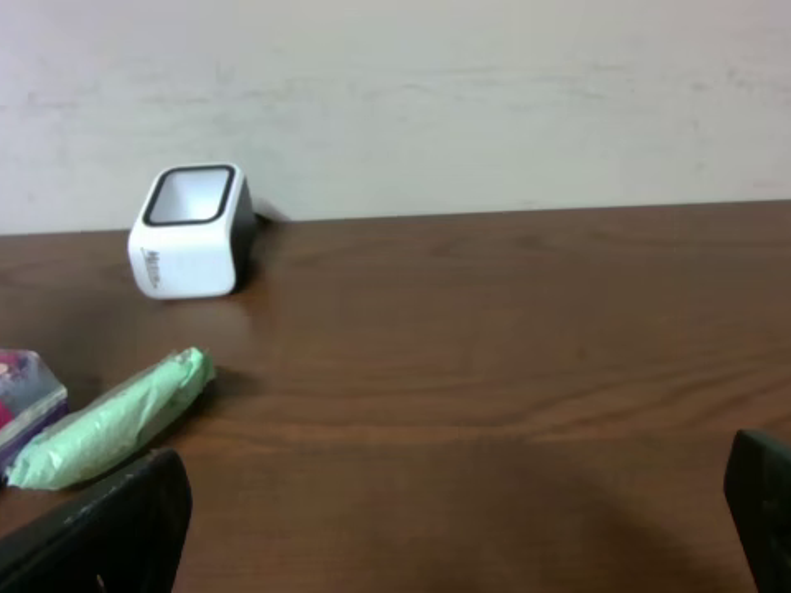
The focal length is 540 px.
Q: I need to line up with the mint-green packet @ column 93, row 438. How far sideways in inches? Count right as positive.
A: -7.6
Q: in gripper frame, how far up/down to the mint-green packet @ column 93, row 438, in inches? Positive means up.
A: -4.7
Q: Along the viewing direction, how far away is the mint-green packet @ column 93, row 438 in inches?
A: 11.3
